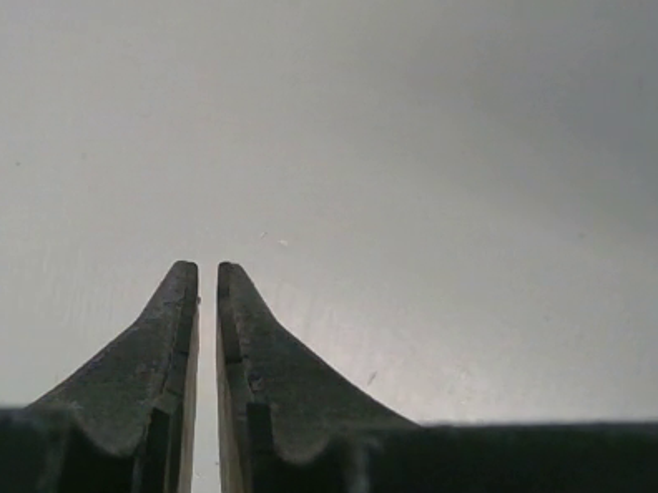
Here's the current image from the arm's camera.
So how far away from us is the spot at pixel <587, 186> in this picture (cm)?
Approximately 20.2 cm
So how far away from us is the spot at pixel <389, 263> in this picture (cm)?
Approximately 22.6 cm
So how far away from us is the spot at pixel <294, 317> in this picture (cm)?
Approximately 24.2 cm
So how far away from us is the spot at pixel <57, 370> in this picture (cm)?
Approximately 28.9 cm
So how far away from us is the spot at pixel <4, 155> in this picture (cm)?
Approximately 28.6 cm
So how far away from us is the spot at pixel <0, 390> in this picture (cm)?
Approximately 30.5 cm
